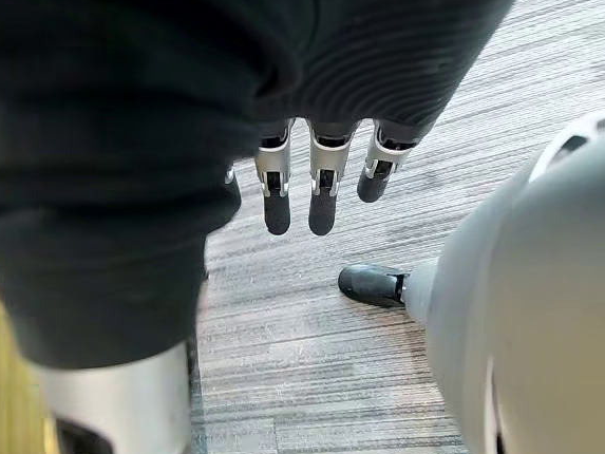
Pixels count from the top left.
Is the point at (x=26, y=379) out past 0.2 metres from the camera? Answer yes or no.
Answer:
Yes
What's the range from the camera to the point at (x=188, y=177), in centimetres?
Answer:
I'd estimate 4.8 centimetres.
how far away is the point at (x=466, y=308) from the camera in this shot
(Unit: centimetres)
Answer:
Depth: 14.2 centimetres.
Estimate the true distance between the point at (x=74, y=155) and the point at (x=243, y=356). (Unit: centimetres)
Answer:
About 61.0 centimetres apart.
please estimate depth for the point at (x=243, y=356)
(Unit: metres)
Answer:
Around 0.589 metres.
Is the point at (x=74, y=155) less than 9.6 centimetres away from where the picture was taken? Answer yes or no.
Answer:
Yes
